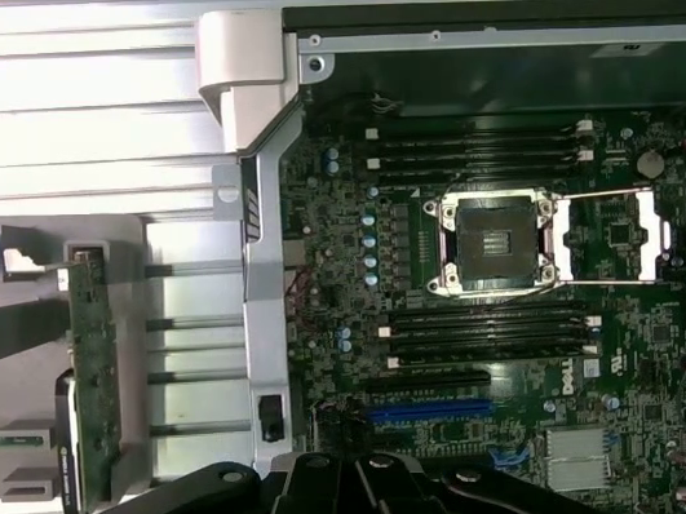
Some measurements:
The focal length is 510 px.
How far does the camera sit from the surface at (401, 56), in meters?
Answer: 0.223 meters.
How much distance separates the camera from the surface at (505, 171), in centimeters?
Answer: 36.7 centimeters.
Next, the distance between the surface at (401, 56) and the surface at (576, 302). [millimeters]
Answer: 237 millimeters.
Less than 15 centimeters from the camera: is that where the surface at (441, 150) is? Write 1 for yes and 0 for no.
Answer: 0
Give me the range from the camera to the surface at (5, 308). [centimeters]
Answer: 29.9 centimeters.
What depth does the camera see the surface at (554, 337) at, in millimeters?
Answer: 369 millimeters.
